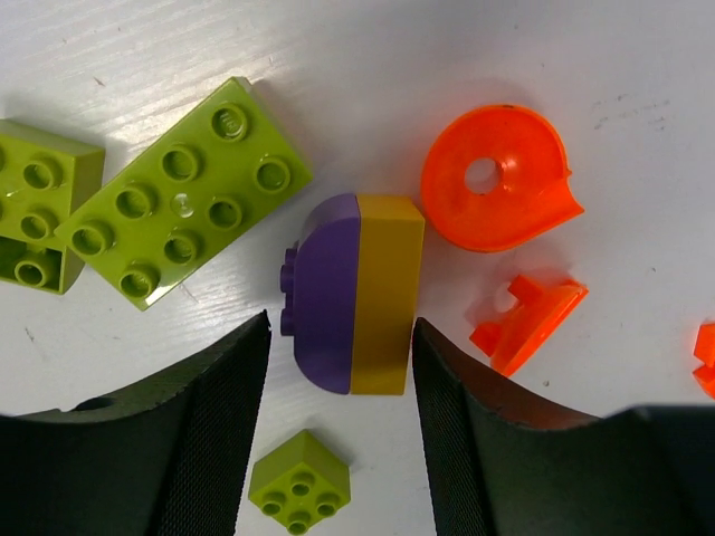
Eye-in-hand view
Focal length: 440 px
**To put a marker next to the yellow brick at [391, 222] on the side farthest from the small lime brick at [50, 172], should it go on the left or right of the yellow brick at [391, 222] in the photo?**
Right

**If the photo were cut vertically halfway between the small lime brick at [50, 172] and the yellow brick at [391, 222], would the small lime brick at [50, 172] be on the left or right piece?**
Left

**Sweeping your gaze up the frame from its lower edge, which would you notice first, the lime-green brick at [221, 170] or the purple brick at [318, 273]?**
The purple brick

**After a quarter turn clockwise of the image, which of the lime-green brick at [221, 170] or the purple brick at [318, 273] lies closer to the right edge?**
The lime-green brick

